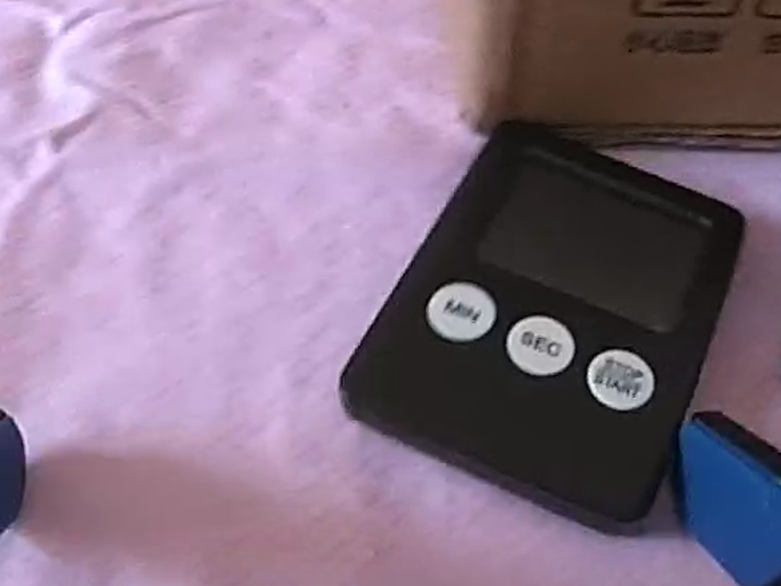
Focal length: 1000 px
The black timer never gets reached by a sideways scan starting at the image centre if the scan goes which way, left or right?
left
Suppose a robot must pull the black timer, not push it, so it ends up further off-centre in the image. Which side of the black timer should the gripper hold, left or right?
right
